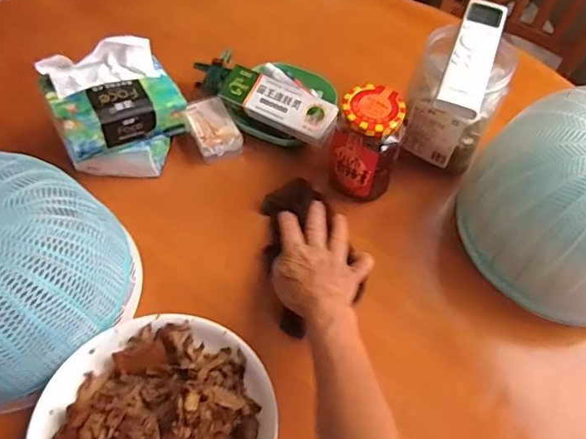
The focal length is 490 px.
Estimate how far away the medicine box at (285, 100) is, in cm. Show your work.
Edge pixels: (226, 75), (331, 133)
Physical size ≈ 14.4 cm
Apparent size = √((331 - 226)² + (133 - 75)²) = 120 px
Distance = focal length × physical size / apparent size = 490 × 14.4 / 120 = 58.8 cm
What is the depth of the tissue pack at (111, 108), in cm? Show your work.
Edge pixels: (45, 103), (187, 103)
Physical size ≈ 16.2 cm
Apparent size = 187 - 45 = 142 px
Distance = focal length × physical size / apparent size = 490 × 16.2 / 142 = 55.9 cm
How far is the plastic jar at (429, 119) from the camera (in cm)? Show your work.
Edge pixels: (501, 38), (449, 173)
Physical size ≈ 16.9 cm
Apparent size = √((501 - 449)² + (173 - 38)²) = 145 px
Distance = focal length × physical size / apparent size = 490 × 16.9 / 145 = 57.1 cm
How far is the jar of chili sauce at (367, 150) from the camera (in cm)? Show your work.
Edge pixels: (380, 84), (352, 200)
Physical size ≈ 13.3 cm
Apparent size = √((380 - 352)² + (200 - 84)²) = 119 px
Distance = focal length × physical size / apparent size = 490 × 13.3 / 119 = 54.8 cm
